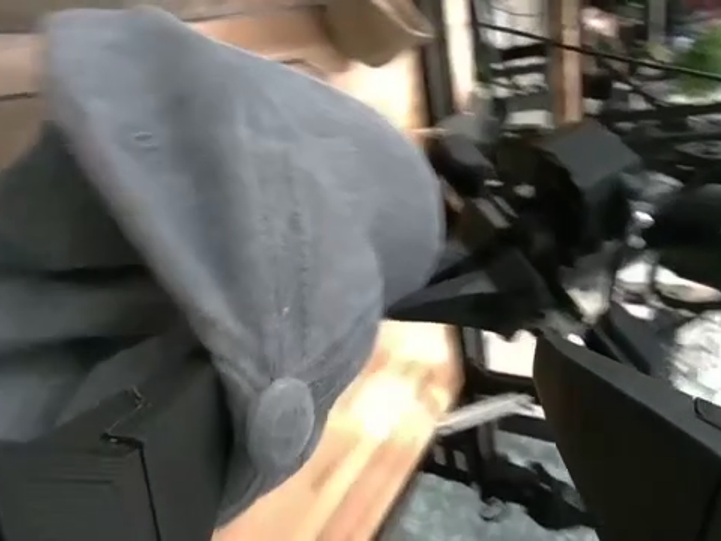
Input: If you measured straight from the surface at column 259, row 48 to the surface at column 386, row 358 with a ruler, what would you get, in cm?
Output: 36.0
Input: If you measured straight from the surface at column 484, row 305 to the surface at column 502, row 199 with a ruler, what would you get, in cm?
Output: 6.6
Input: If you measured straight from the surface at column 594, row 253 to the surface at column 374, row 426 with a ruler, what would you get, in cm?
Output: 37.7
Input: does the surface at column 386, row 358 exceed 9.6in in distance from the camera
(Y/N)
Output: Y
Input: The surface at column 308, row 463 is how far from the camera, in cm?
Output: 46.6
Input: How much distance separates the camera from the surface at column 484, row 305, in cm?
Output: 26.6
